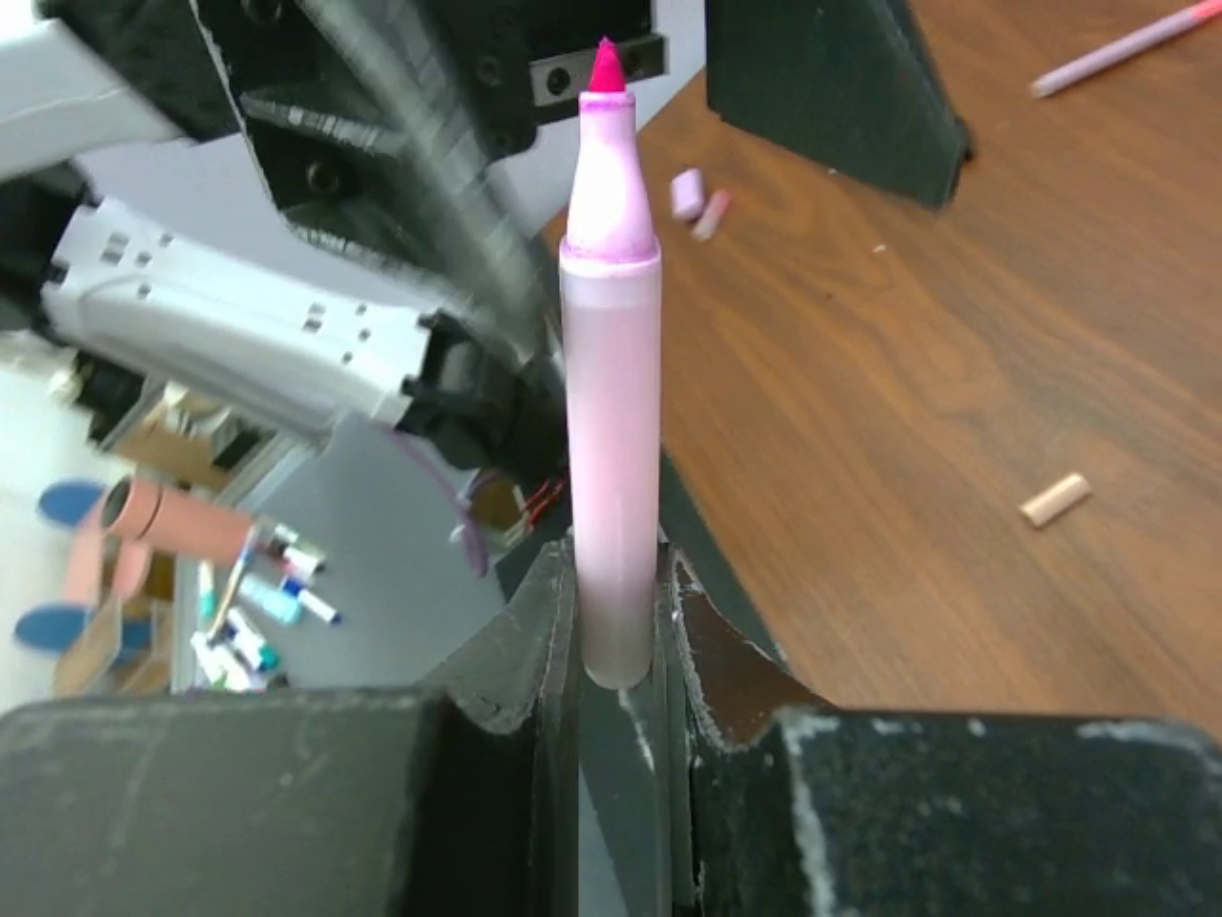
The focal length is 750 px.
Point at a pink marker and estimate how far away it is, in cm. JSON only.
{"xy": [608, 249], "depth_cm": 9.9}
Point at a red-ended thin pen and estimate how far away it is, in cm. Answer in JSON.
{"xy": [1062, 77], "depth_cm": 44.1}
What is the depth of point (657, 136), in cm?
67.6
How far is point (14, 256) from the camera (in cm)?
37.2
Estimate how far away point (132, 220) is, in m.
0.410
